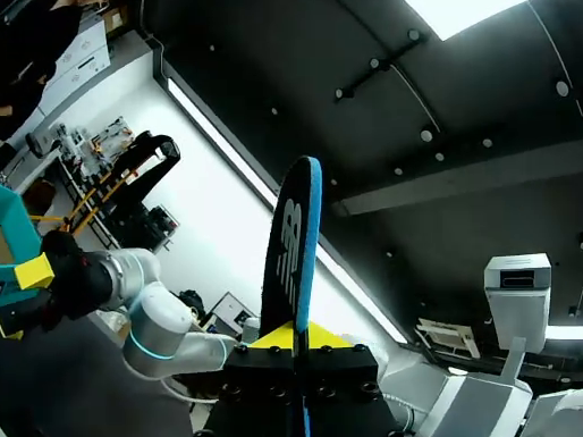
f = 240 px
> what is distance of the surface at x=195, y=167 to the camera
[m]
That's 3.050 metres.
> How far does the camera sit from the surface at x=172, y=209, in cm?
281.2 centimetres from the camera.
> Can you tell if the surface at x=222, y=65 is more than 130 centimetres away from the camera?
yes
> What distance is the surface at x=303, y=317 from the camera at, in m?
Roughly 0.102 metres.
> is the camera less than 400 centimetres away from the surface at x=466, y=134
yes
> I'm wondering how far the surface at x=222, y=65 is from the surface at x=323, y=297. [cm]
Approximately 388.1 centimetres.
